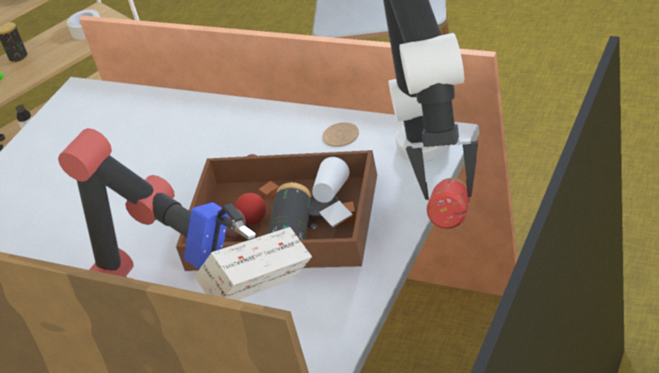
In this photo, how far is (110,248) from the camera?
7.430 ft

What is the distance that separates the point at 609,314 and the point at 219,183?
100.0cm

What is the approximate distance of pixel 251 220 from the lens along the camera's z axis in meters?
2.491

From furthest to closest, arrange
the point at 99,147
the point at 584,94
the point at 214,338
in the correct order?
the point at 584,94 → the point at 99,147 → the point at 214,338

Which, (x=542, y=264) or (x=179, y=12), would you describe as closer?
(x=542, y=264)

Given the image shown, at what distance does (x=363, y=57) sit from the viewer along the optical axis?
283.0cm

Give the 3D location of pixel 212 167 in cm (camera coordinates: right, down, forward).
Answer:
(-27.7, -4.5, 262.7)

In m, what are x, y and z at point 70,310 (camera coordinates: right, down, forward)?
(-0.488, 0.233, 2.086)

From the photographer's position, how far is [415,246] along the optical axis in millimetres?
2376

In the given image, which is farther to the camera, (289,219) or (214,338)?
(289,219)

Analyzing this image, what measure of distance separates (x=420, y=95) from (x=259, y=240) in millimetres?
411

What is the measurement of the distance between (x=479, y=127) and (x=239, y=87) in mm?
697

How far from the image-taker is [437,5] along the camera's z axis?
11.845 feet

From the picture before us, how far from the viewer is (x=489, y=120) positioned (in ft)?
9.178

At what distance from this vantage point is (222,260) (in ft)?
6.534

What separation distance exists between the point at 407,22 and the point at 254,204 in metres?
0.591

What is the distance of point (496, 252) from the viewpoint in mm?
3108
